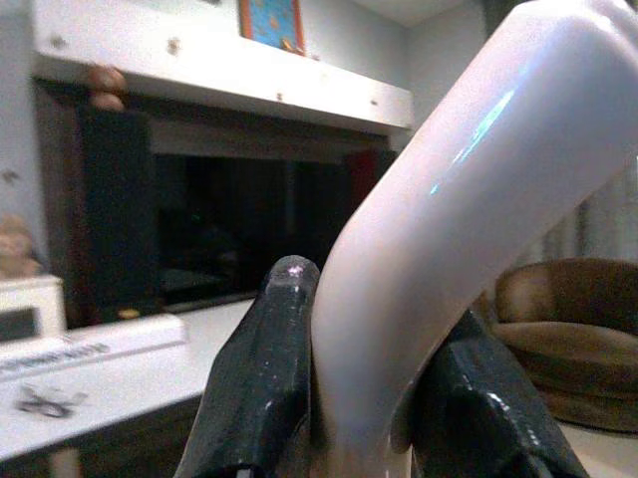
[request] How far from the camera would you say the spot at pixel [417, 407] is? Tell me briefly.
[reply] In camera coordinates, the spot at pixel [417, 407] has a depth of 6.6 cm.
[request] Depth to the spot at pixel [371, 244], please. Tell me briefly.
[reply] The range from the camera to the spot at pixel [371, 244] is 6.0 cm.
[request] How far back from the lens is the spot at pixel [344, 281]? Tell me briefly.
[reply] The distance between the lens and the spot at pixel [344, 281] is 6.2 cm.
[request] Range to the spot at pixel [92, 350]? Tell me briefly.
[reply] The depth of the spot at pixel [92, 350] is 88.4 cm.
[request] Need depth of the spot at pixel [616, 165] from the camera. Tell me briefly.
[reply] The distance between the lens and the spot at pixel [616, 165] is 6.2 cm.
[request] How far is the spot at pixel [76, 424] from me, looking through this camera? Tell me briefly.
[reply] The spot at pixel [76, 424] has a depth from the camera of 61.7 cm.
[request] depth from camera for the spot at pixel [282, 318]
Tell me briefly.
[reply] The z-distance from the camera to the spot at pixel [282, 318] is 6.4 cm.
